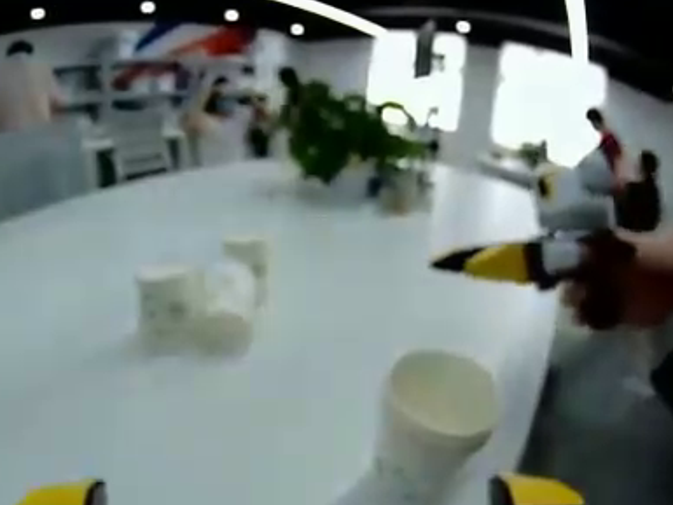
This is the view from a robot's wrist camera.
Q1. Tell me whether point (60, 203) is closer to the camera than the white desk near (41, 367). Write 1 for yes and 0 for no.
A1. 0

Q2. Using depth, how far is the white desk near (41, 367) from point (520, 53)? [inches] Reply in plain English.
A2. Close to 225.8 in.

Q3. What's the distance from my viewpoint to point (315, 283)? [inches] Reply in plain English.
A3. Looks like 20.3 in.

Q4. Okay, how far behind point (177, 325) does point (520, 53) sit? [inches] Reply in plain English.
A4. About 153.0 in.

